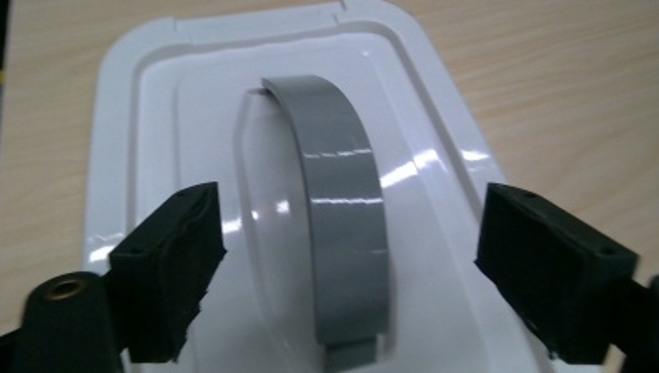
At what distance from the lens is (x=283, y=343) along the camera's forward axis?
0.133m

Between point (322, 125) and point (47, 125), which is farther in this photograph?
point (47, 125)

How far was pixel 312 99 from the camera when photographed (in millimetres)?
130

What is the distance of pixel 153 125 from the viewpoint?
0.169 metres

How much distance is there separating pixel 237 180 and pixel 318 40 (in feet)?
0.305

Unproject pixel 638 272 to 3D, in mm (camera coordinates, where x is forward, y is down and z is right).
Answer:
(155, 36, 131)

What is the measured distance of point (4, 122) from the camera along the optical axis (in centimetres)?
16.8

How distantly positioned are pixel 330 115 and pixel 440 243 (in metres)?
0.074

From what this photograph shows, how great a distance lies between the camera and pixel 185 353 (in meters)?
0.129

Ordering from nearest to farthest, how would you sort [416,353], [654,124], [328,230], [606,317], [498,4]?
[606,317], [328,230], [416,353], [654,124], [498,4]

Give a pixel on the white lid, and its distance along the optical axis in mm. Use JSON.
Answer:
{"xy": [175, 127], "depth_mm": 170}

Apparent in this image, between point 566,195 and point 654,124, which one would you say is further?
point 654,124

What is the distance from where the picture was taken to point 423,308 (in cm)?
14.3

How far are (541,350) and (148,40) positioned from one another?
0.229 m

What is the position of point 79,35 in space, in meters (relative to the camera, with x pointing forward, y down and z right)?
(0.194, -0.083, -0.138)

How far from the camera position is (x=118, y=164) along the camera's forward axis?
0.507 feet

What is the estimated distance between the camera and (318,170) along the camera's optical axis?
0.370 ft

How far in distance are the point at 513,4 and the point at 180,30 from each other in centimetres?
20.2
